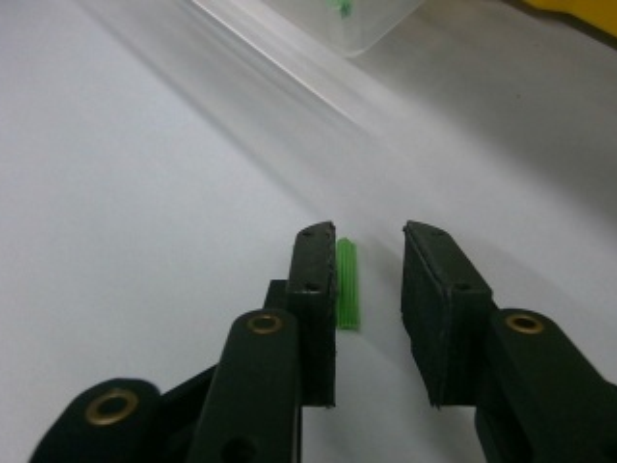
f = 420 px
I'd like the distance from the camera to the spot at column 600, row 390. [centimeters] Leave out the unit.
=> 5.2
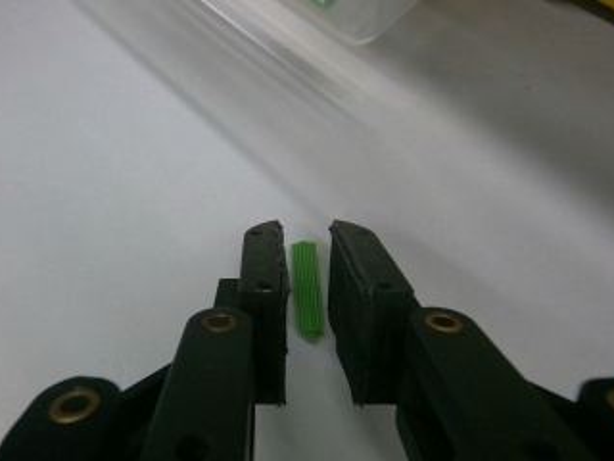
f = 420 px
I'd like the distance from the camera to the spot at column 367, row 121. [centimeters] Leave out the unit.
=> 13.1
